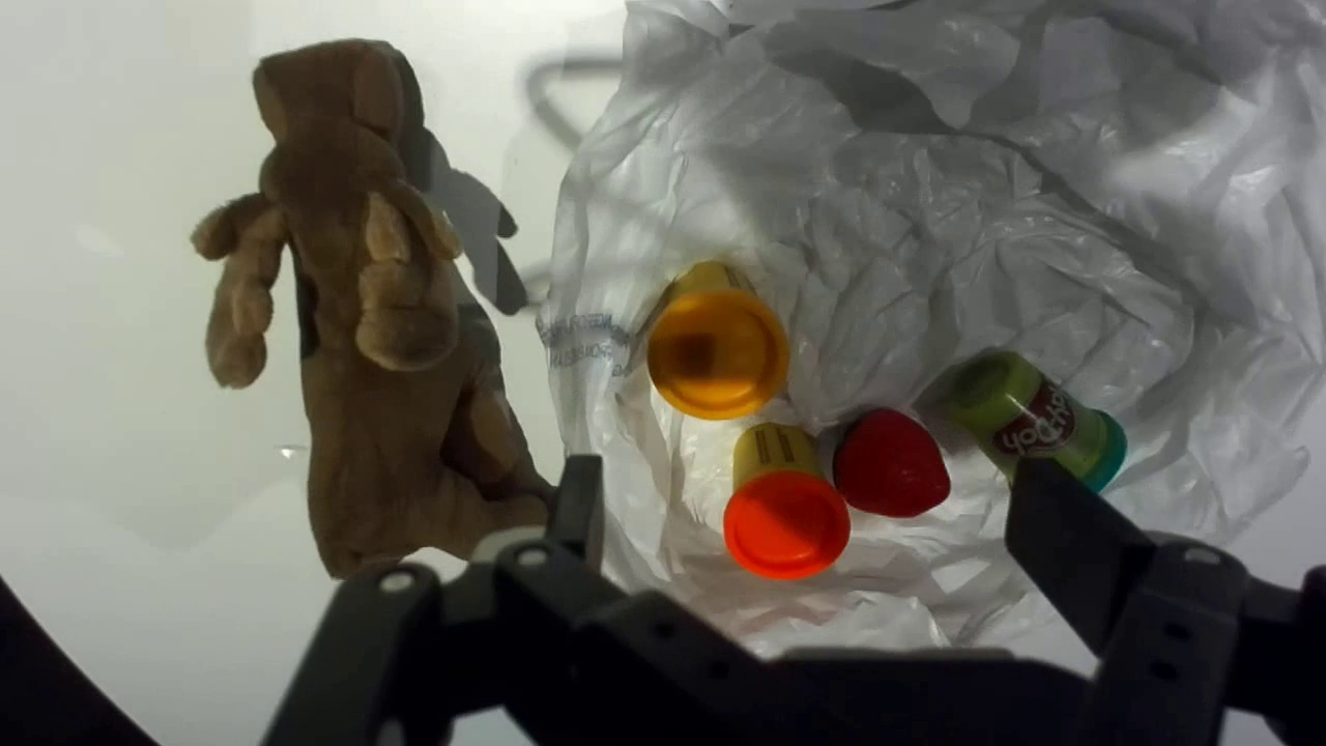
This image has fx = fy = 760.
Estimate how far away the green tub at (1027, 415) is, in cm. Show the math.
Actual size ≈ 4.0 cm
Edge pixels: (1001, 471), (1058, 386)
Apparent size = √((1058 − 1001)² + (471 − 386)²) = 102 px
Depth = focal length × actual size / apparent size = 760 × 4.0 / 102 = 29.8 cm
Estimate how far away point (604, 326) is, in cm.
28.6
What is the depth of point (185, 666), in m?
0.443
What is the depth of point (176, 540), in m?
0.396
